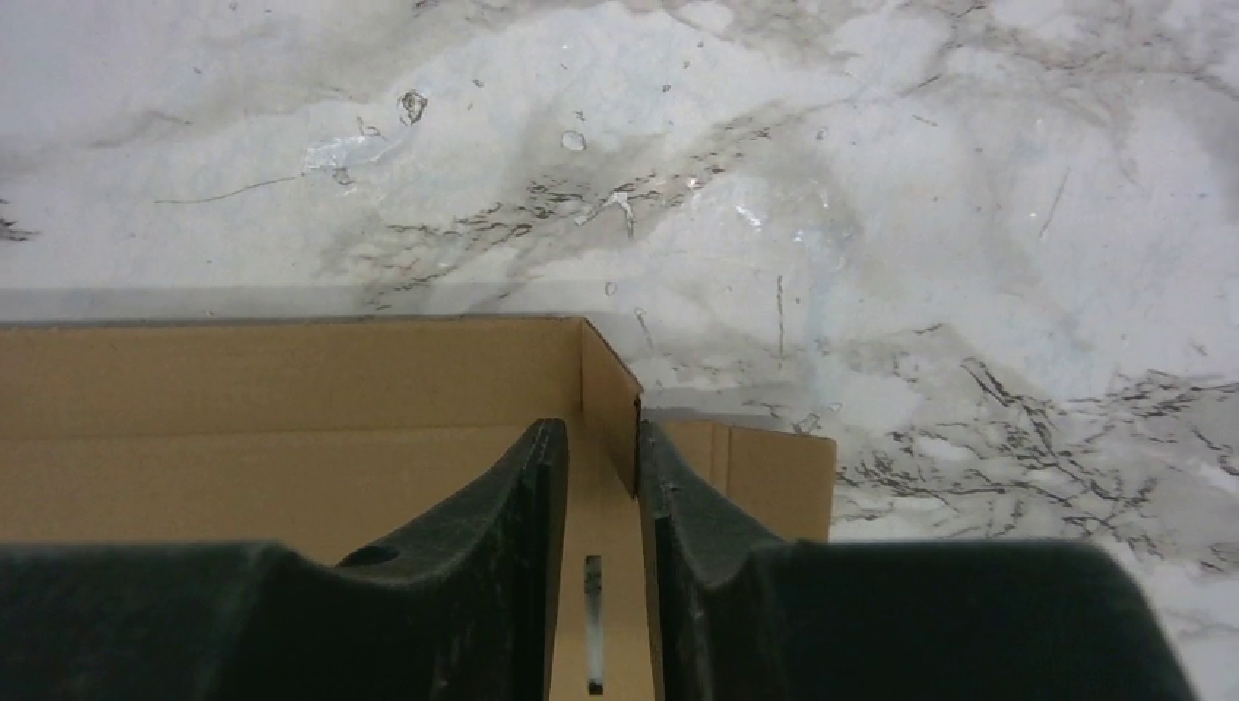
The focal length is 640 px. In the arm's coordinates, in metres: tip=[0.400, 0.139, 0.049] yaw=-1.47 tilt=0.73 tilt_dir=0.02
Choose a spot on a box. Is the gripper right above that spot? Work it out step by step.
Box: at (281, 431)
Spot straight below the gripper: (600, 424)
Offset right in the picture ≈ -0.084 m
Offset up in the picture ≈ -0.003 m
Picture right, in the arm's axes = (cos(yaw), sin(yaw)) = (cos(-1.47), sin(-1.47)) = (0.101, -0.995)
Picture up, in the arm's axes = (-sin(yaw), cos(yaw)) = (0.995, 0.101)
Move = offset right × picture right + offset up × picture up = -0.084 × (0.101, -0.995) + (-0.003) × (0.995, 0.101) = (-0.011, 0.083) m
New position = tip + move = (0.400, 0.139) + (-0.011, 0.083) = (0.389, 0.222) m
Length of the move = √((-0.011)² + 0.083²) = 0.084 m
Lined up (within 0.02 m)? 0.084 ≥ 0.02, so no
